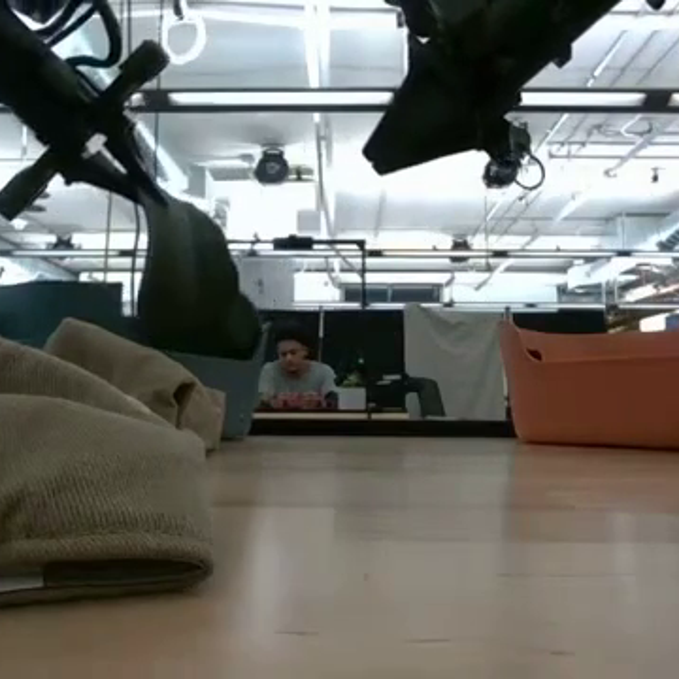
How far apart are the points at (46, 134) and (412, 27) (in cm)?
28.5
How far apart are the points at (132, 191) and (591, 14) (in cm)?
35.8
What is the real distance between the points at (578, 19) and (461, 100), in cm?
9.2
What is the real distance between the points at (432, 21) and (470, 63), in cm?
10.8
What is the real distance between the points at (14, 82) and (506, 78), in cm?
34.7
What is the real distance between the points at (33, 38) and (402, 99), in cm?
27.9
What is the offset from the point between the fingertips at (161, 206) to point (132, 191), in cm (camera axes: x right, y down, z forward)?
-1.7, -0.7, -2.4
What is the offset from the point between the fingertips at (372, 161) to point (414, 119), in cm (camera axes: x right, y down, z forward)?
2.4, -1.7, -3.4
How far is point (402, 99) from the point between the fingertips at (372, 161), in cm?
4.7
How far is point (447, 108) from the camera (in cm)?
38.0
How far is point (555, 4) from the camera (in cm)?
37.4
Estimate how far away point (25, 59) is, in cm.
44.2
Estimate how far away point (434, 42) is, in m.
0.38
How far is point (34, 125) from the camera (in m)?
0.47
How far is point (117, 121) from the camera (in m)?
0.48
